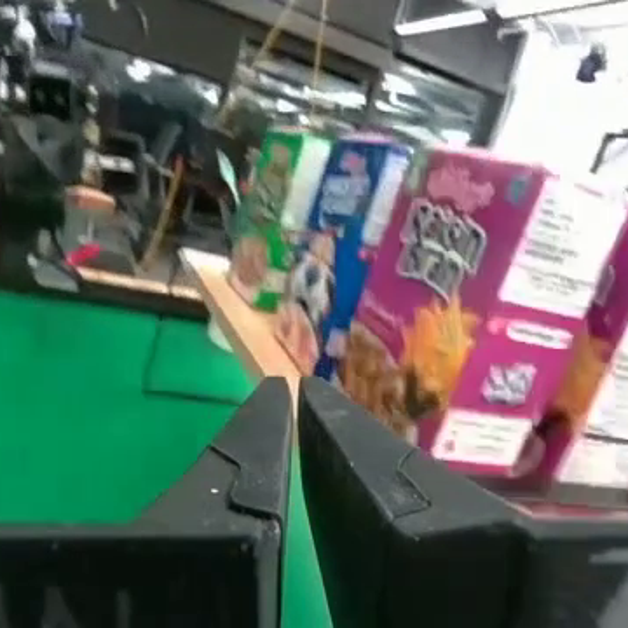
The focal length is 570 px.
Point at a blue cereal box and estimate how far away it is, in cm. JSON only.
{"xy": [367, 164], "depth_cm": 27.8}
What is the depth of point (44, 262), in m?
0.721
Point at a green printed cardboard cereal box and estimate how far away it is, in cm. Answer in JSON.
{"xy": [278, 201], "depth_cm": 37.9}
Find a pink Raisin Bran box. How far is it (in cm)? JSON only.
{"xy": [503, 232], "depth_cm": 19.2}
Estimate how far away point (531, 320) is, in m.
0.200
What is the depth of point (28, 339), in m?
0.584
